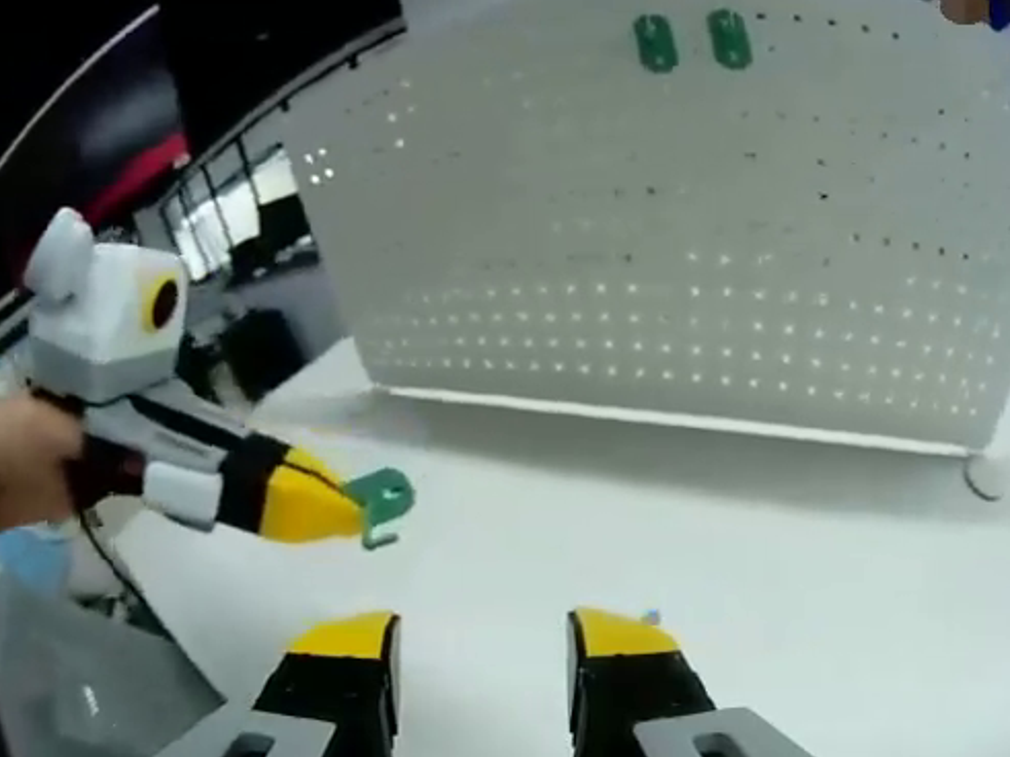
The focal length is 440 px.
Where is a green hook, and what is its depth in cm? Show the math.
Pixel: (379, 498)
Opposite edges: (363, 513), (415, 494)
Size in pixels = sqrt((415 - 363)^2 + (513 - 494)^2) = 55 px
True size: about 2.5 cm
Distance from the camera = focal length * true size / size in pixels = 440 * 2.5 / 55 = 20.0 cm
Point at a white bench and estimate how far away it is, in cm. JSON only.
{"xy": [805, 581], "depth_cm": 20.5}
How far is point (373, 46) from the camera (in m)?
2.77
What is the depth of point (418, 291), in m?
0.43
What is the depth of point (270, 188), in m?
4.16
